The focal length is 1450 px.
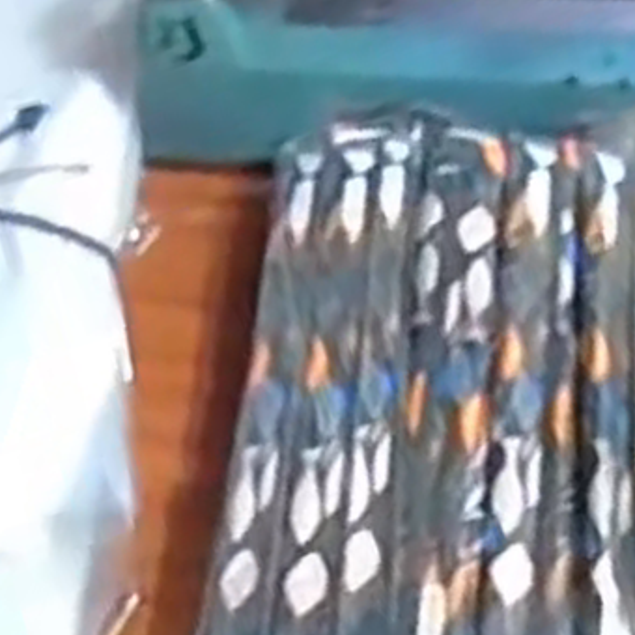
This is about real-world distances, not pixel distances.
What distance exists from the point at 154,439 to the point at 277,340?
67 millimetres

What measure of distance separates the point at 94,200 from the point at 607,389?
0.711 feet

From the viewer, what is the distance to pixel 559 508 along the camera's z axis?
498 millimetres

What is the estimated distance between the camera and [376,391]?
521 mm

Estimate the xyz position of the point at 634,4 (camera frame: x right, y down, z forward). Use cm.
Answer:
(12.5, -12.4, 56.0)

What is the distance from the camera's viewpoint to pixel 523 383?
0.520m

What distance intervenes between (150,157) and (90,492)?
0.586 ft

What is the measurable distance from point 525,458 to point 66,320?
0.186m

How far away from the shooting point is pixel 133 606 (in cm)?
52.3

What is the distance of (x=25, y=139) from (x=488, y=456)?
8.83 inches

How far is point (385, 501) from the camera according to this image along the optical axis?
0.498 metres

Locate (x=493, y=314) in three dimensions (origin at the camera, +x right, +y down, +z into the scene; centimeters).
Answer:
(6.6, -0.1, 53.5)

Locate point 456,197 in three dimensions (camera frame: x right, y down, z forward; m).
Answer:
(0.055, -0.047, 0.566)

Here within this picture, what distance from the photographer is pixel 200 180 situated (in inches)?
25.03

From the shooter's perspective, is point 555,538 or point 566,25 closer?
point 555,538

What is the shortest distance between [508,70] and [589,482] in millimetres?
178

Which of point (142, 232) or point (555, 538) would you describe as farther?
point (142, 232)

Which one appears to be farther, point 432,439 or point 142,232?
point 142,232

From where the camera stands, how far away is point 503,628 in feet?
1.559

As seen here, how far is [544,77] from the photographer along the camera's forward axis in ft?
1.906

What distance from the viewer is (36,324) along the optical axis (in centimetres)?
56.2
